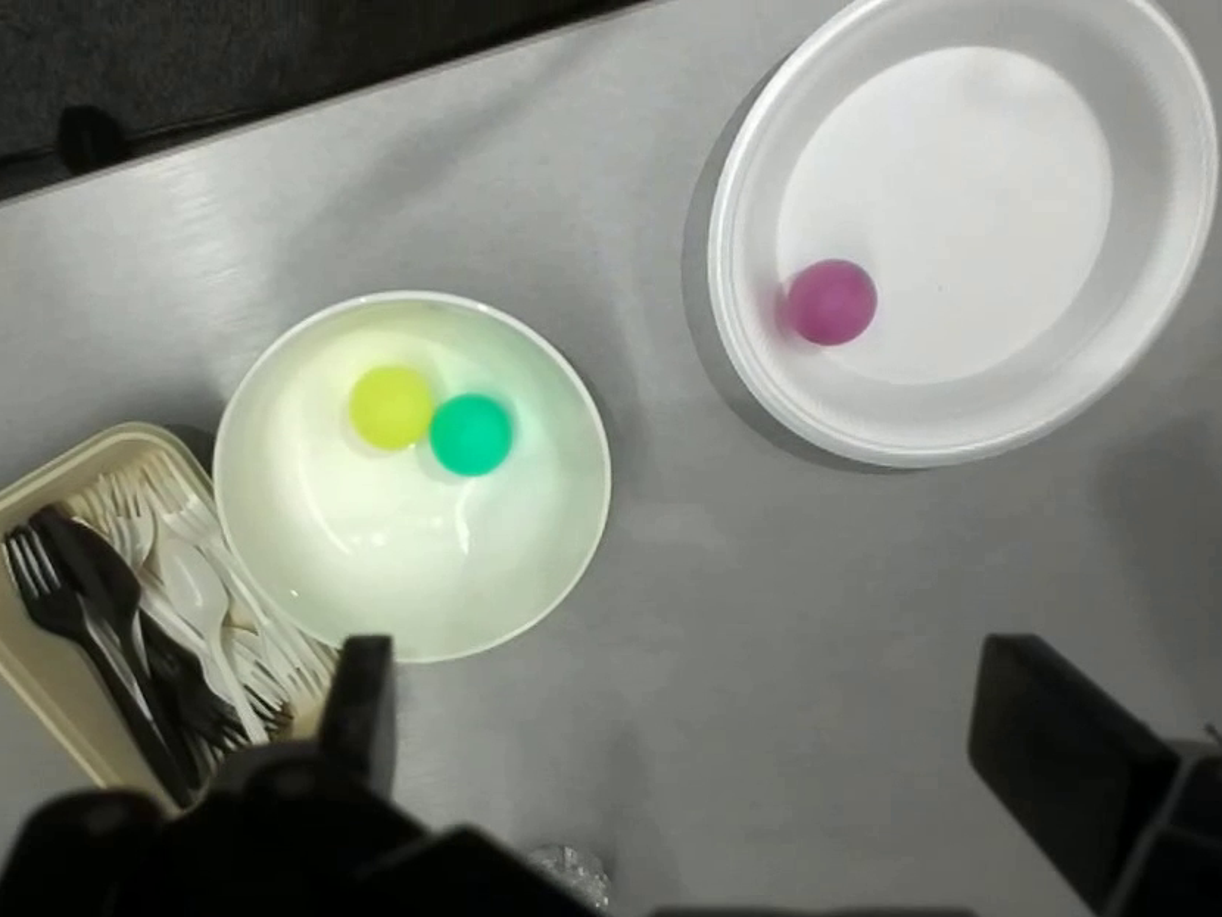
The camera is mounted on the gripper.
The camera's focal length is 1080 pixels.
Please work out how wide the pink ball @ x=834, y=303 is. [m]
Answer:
Edge to edge, the pink ball @ x=834, y=303 spans 0.042 m.
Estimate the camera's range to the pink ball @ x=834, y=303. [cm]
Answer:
The camera is separated from the pink ball @ x=834, y=303 by 48.9 cm.
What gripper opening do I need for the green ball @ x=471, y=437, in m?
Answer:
The green ball @ x=471, y=437 is roughly 0.040 m across.
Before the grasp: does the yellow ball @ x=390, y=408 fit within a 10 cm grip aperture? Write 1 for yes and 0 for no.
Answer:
1
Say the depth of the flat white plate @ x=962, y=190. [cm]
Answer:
Measured from the camera, the flat white plate @ x=962, y=190 is 50.2 cm away.
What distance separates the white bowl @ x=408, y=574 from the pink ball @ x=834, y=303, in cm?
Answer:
A string stretched from the white bowl @ x=408, y=574 to the pink ball @ x=834, y=303 would measure 24.0 cm.
